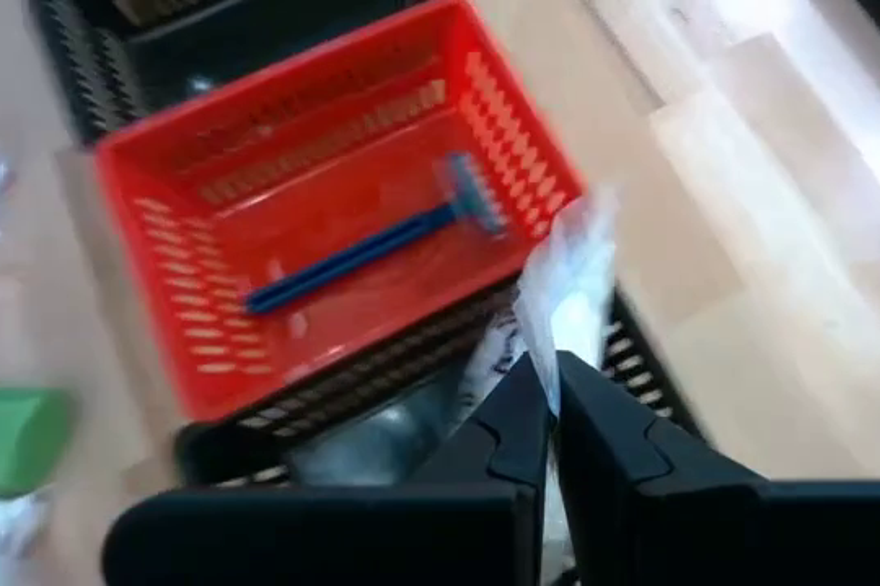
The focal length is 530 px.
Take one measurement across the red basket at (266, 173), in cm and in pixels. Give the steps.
True size ≈ 15.1 cm
Edge pixels: (143, 287), (533, 110)
Apparent size = sqrt((533 - 143)^2 + (287 - 110)^2) = 428 px
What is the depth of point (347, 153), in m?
0.249
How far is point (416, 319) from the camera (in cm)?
17.6
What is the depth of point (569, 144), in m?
0.257
